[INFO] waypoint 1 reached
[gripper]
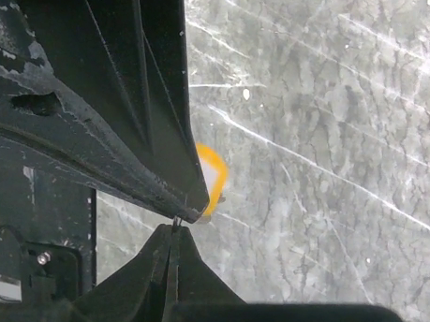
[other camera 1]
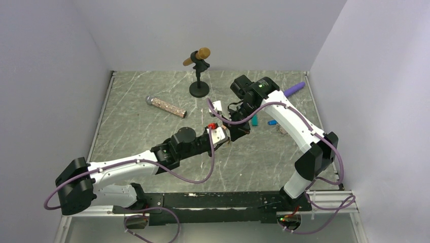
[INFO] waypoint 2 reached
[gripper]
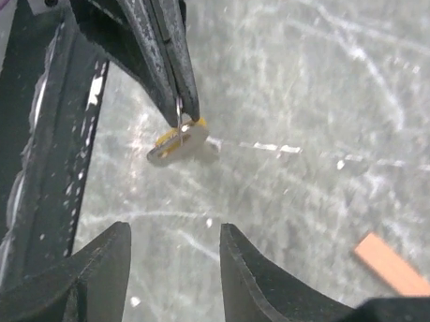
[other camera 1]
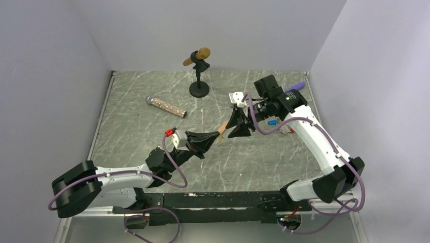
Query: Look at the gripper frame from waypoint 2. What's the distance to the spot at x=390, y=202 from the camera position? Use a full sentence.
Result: Measured from the camera, the spot at x=390, y=202 is 406 mm away.
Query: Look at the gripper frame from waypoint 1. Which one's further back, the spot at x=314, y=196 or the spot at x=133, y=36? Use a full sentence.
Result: Comparing the spot at x=314, y=196 with the spot at x=133, y=36, the object at greater depth is the spot at x=314, y=196.
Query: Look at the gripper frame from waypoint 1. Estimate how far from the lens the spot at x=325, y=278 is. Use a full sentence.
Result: From where the picture was taken, the spot at x=325, y=278 is about 356 mm away.
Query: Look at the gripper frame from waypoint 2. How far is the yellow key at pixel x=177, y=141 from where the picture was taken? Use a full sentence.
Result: From the lens, the yellow key at pixel x=177, y=141 is about 155 mm away.
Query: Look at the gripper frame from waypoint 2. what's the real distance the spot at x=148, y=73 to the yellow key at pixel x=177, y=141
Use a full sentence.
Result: Measured point to point, the spot at x=148, y=73 and the yellow key at pixel x=177, y=141 are 27 mm apart.
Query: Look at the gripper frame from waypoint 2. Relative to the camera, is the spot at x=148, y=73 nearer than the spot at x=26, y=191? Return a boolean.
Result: True
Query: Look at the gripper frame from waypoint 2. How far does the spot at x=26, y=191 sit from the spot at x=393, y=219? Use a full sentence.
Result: The distance from the spot at x=393, y=219 to the spot at x=26, y=191 is 372 mm.
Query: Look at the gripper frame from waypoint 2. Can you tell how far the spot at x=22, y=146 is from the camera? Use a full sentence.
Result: The z-distance from the camera to the spot at x=22, y=146 is 423 mm.
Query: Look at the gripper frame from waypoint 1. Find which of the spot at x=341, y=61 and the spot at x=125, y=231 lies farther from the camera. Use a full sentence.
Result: When the spot at x=341, y=61 and the spot at x=125, y=231 are compared by camera distance, the farther is the spot at x=125, y=231.
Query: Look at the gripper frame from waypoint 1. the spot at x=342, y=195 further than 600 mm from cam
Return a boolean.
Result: False
